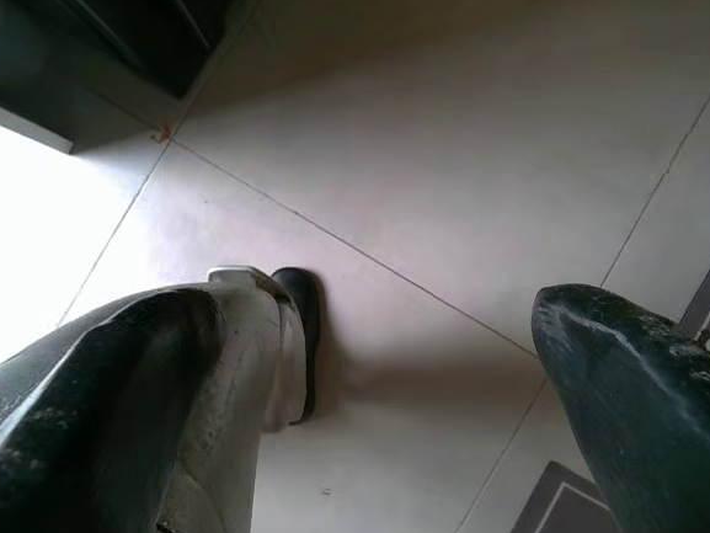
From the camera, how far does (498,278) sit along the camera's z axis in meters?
0.623

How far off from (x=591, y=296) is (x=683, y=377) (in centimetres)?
2.3

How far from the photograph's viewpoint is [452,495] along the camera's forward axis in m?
0.627

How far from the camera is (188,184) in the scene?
64.6 centimetres

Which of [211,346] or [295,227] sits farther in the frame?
[295,227]

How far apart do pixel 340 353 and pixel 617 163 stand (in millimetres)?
423

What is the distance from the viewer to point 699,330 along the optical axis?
613mm

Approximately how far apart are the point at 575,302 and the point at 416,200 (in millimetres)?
554

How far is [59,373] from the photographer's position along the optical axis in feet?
0.206

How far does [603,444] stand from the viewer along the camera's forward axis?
78 mm

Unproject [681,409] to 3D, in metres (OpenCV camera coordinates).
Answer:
(0.039, 0.017, 0.060)

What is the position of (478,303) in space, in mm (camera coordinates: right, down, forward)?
(153, 46, 625)

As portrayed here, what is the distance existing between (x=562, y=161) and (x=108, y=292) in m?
0.605

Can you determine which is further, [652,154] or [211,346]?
[652,154]

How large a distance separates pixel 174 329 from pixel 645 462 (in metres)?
0.072

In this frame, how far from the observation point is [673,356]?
0.064 m

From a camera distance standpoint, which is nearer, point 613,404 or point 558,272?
point 613,404

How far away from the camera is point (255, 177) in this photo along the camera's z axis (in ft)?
2.101

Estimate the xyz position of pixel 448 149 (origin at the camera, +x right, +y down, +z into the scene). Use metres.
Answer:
(0.118, -0.147, 0.633)

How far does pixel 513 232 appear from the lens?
624 millimetres

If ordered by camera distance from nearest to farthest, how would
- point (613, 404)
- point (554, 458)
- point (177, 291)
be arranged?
point (613, 404), point (177, 291), point (554, 458)

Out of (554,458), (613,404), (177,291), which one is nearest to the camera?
(613,404)

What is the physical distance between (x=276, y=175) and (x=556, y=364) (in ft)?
1.903
